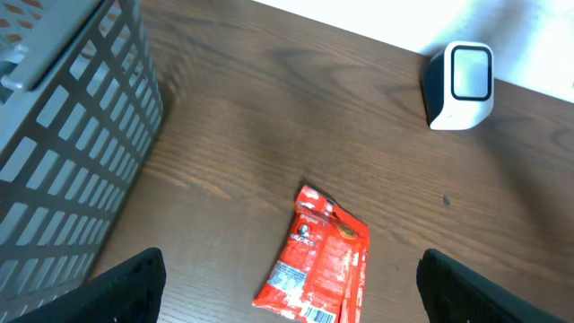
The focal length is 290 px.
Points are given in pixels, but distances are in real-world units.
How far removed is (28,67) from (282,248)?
1.079 feet

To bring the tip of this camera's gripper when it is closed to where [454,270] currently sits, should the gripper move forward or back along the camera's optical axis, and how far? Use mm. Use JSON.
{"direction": "back", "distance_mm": 19}

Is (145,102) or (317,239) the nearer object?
(145,102)

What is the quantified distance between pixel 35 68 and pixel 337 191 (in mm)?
368

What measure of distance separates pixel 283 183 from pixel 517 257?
388 millimetres

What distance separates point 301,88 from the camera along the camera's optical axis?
19.07 inches

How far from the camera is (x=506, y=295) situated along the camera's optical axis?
0.209 ft

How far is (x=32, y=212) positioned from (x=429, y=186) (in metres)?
0.48

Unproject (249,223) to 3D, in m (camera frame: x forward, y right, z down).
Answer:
(0.406, -0.055, 0.087)

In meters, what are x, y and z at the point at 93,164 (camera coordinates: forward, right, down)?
(0.245, -0.166, 0.002)

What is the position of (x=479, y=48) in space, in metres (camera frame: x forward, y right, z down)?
(0.450, 0.297, -0.176)

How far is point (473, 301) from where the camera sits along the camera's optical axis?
68 millimetres

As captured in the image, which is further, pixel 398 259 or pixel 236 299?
pixel 398 259

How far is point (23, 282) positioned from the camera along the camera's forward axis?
0.680 feet

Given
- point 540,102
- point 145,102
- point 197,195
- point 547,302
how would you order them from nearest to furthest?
1. point 145,102
2. point 197,195
3. point 547,302
4. point 540,102

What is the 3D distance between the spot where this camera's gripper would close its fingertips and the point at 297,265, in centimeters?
29.0

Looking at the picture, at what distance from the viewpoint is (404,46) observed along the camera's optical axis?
1.779 ft

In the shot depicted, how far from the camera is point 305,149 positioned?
0.45 m

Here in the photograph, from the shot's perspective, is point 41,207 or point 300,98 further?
point 300,98

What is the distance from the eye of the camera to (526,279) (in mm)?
445

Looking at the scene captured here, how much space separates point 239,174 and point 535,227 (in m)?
0.49

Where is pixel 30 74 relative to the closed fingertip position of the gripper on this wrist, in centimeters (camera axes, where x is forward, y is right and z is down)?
(5.4, -13.3, -7.9)

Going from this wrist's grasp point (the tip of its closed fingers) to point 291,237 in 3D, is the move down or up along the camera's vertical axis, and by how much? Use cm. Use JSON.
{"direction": "down", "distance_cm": 6.6}

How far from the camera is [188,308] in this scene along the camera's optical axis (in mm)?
364

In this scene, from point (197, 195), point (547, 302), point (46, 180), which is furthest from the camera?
point (547, 302)

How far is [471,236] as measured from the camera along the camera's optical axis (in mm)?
452

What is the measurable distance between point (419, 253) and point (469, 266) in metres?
0.08
